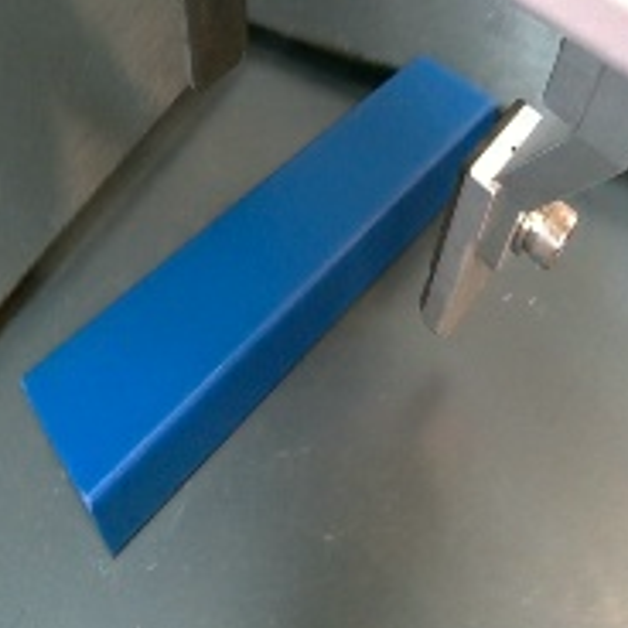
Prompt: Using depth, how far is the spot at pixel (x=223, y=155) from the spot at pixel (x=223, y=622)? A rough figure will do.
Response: 5 inches.

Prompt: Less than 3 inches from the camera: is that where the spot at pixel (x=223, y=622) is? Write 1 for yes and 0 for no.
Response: 0

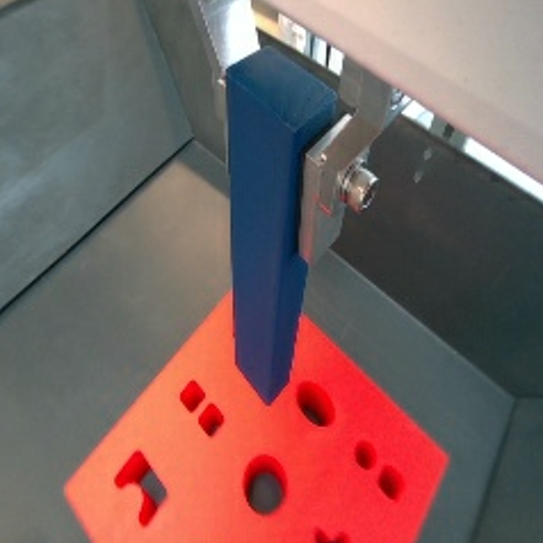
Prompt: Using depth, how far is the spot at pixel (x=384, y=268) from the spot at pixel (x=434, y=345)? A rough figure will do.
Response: 3 inches.

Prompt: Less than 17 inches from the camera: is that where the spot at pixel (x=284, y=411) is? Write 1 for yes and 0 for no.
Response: 1

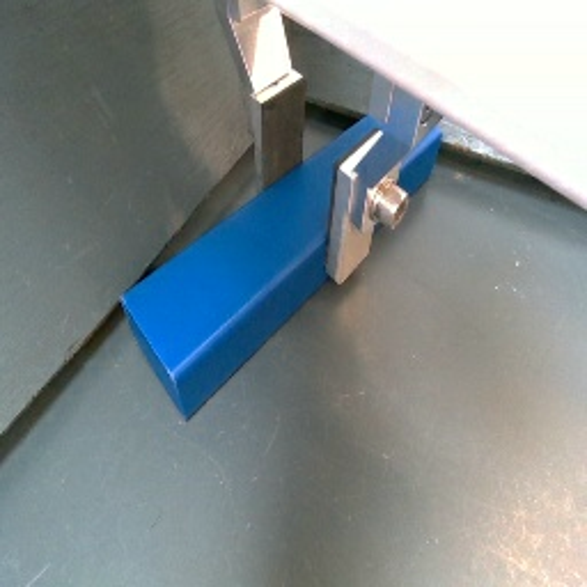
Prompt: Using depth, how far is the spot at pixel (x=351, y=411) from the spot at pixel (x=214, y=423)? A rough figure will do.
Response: 2 inches.

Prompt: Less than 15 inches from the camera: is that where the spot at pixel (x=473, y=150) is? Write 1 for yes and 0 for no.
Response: 1

